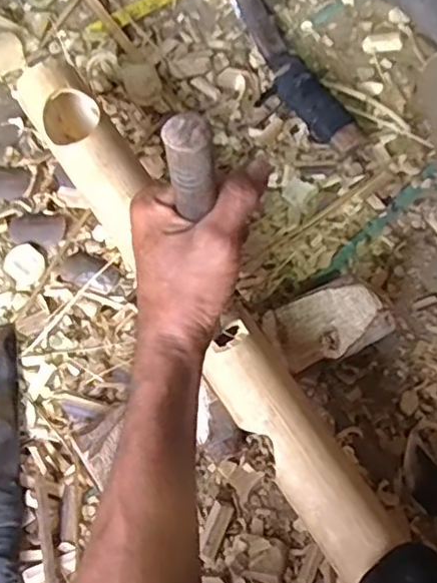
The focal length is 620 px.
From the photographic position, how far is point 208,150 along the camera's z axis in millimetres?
330

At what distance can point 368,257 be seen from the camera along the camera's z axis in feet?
2.234

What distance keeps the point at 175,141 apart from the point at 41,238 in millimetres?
374

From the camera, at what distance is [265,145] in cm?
72.3

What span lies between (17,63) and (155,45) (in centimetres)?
16.2

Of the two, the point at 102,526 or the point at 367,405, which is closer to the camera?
the point at 102,526

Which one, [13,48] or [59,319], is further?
[13,48]

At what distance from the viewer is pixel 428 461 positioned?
60.8 centimetres

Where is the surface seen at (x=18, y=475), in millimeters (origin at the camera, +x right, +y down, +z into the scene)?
(-192, 177, 562)

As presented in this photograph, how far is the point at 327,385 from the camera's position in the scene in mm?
631

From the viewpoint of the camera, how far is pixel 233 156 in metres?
0.713

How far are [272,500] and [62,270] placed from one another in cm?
31.8

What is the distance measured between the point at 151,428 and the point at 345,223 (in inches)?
16.76

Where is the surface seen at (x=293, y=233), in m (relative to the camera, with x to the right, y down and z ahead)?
(0.079, -0.060, 0.689)

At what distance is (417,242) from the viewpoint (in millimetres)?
696

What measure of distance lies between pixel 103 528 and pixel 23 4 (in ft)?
2.207

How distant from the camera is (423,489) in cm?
60.2

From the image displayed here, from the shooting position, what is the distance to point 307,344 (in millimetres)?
592

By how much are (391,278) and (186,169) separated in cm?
40.1

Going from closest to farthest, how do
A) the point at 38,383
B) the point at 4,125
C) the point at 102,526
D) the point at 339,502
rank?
the point at 102,526
the point at 339,502
the point at 38,383
the point at 4,125

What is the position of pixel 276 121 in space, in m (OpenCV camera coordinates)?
(0.063, -0.189, 0.732)

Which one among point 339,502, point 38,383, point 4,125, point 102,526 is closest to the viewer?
point 102,526
